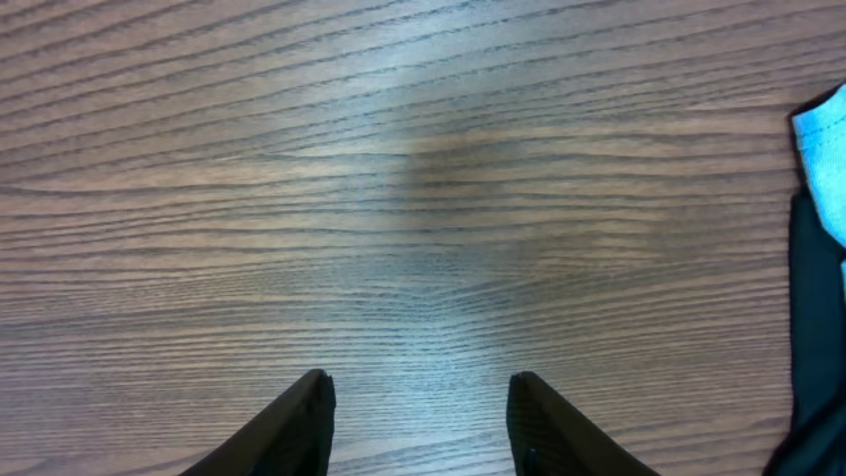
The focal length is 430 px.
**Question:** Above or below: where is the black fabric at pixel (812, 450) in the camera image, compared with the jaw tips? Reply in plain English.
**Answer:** The black fabric at pixel (812, 450) appears below the jaw tips in the camera image.

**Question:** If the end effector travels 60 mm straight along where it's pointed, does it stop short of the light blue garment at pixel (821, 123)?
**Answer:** yes

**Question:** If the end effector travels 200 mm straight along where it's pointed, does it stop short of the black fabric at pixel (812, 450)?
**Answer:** no

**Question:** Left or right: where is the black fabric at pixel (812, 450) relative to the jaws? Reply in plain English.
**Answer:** With respect to the fingers, the black fabric at pixel (812, 450) is located on the right.

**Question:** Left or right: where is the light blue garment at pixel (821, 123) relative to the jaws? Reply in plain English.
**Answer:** Relative to the end effector, the light blue garment at pixel (821, 123) falls on the right.

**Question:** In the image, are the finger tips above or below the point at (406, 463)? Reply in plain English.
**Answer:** In the image, the finger tips are above the point at (406, 463).

